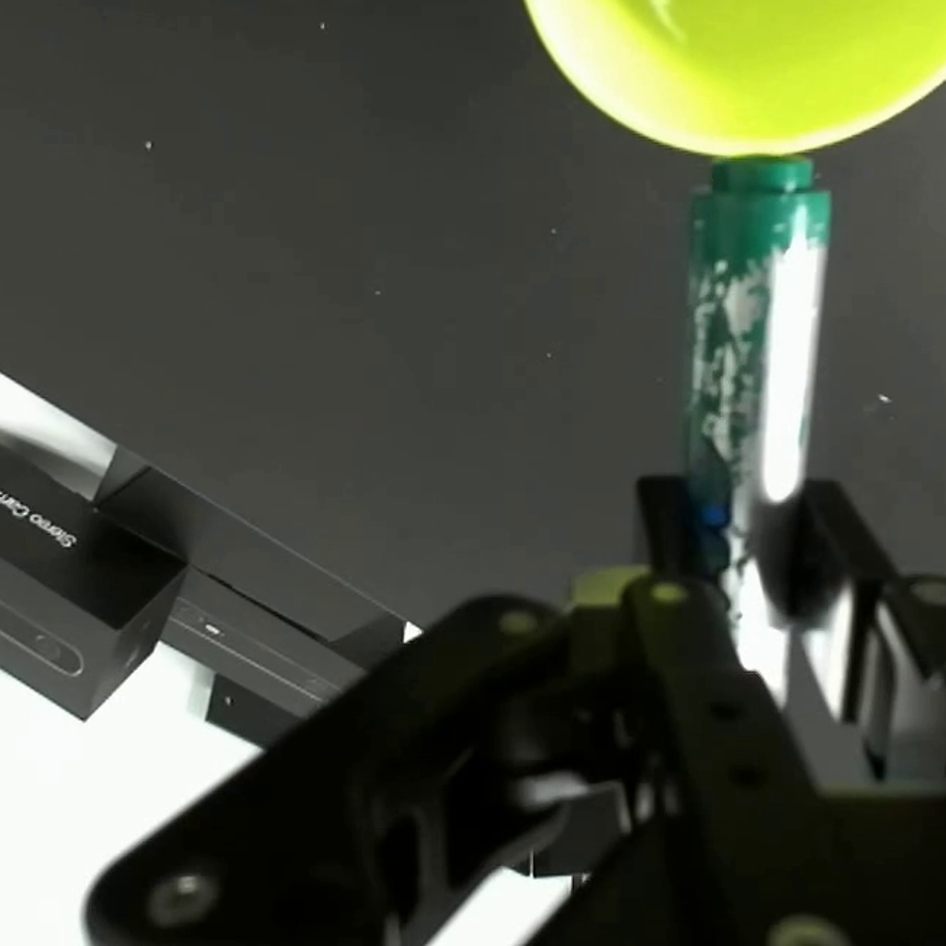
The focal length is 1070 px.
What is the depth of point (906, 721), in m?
0.121
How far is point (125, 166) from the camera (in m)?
0.325
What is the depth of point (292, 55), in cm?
29.6
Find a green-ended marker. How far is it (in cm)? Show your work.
Location: (759, 209)
Edge pixels: (686, 422), (807, 428)
Span in the image = √((807 − 686)² + (428 − 422)²) = 121 px
Actual span ≈ 1.8 cm
Depth = focal length × actual span / span in the image = 1070 × 1.8 / 121 = 15.9 cm
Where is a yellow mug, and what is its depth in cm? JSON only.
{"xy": [753, 21], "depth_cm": 23.2}
